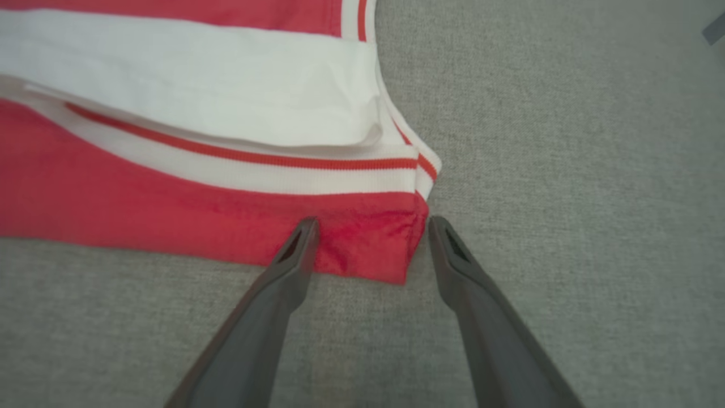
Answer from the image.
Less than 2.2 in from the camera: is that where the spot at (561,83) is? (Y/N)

N

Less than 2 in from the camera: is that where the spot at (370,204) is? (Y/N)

N

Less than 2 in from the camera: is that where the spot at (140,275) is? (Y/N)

N

